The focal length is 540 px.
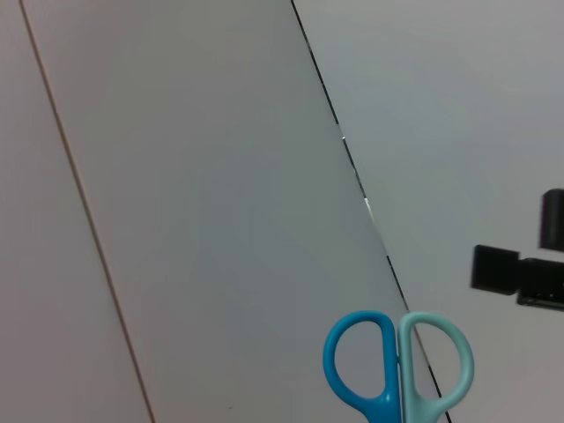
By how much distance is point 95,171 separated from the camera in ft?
1.582

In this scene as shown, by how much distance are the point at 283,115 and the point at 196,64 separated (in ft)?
0.441

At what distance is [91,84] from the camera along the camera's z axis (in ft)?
1.670

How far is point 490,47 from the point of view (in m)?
0.630

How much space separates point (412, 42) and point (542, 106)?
6.96 inches

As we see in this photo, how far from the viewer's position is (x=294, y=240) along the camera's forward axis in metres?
0.630

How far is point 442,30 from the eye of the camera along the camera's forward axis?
661mm

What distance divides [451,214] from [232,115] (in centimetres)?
30.3

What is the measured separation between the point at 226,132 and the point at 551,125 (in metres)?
0.361

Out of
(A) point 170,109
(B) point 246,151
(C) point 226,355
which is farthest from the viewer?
(B) point 246,151

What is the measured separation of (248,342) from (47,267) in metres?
0.208

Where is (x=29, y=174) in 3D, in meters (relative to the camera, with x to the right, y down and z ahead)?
(-0.200, -0.032, 0.441)

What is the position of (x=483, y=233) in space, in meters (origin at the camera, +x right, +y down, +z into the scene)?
(0.254, 0.024, 0.663)

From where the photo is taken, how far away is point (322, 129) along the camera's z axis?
741mm

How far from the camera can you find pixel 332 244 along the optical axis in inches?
26.60

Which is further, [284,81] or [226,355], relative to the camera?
[284,81]

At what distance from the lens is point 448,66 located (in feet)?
2.173

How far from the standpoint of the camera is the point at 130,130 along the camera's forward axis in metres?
0.522

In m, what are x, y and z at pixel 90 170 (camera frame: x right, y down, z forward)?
(-0.165, -0.039, 0.479)

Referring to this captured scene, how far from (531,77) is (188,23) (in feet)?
1.294

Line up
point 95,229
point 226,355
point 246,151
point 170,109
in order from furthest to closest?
point 246,151 → point 170,109 → point 226,355 → point 95,229

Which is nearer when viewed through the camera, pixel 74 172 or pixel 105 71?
pixel 74 172

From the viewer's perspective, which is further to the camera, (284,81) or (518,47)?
(284,81)
